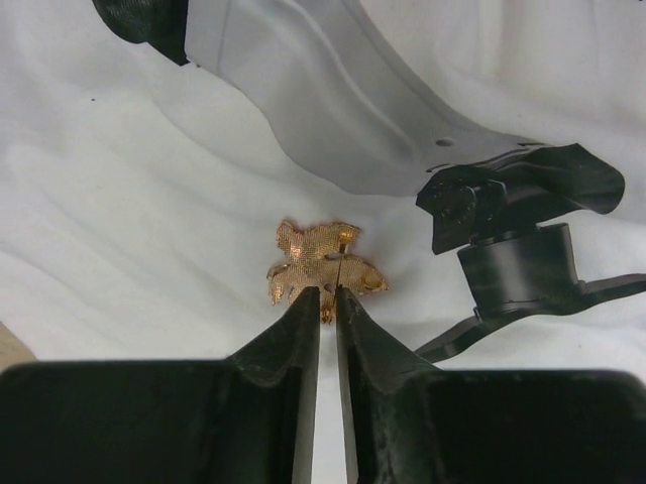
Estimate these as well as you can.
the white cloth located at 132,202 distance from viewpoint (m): 0.141
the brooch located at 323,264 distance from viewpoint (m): 0.150
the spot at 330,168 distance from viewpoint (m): 0.107
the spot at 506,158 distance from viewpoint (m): 0.103
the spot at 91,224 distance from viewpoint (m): 0.145
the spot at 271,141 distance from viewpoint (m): 0.115
